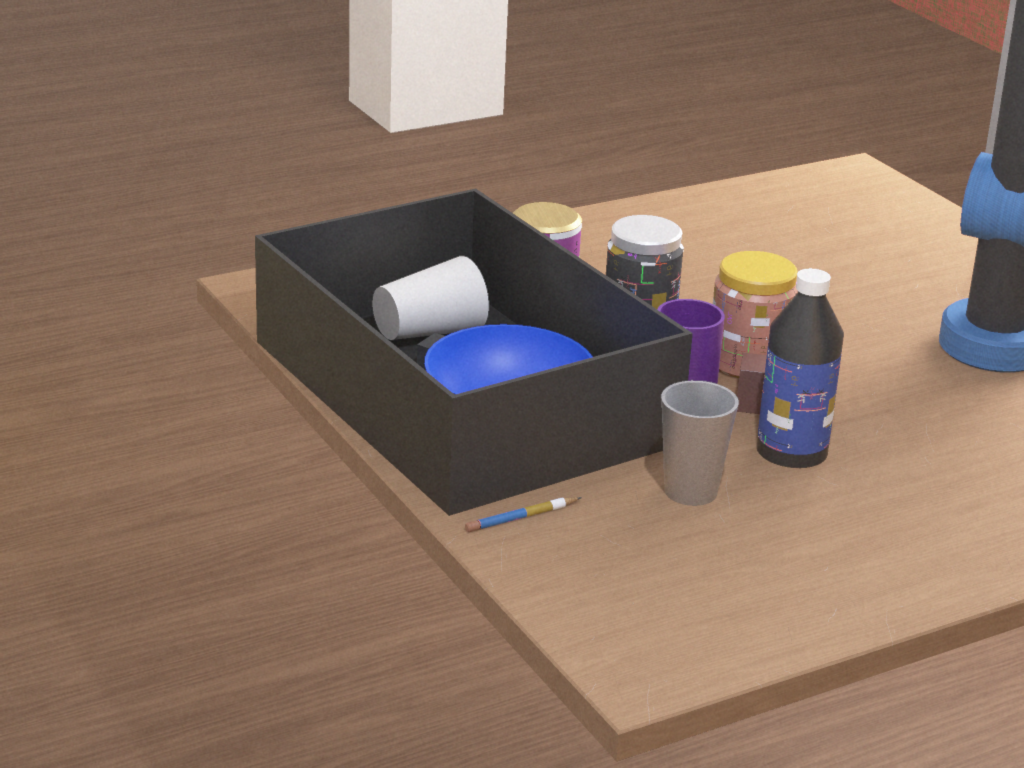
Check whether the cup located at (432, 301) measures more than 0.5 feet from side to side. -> No
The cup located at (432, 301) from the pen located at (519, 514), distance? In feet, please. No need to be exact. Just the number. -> 1
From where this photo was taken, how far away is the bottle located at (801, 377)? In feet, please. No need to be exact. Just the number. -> 6
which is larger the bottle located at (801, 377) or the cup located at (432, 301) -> bottle
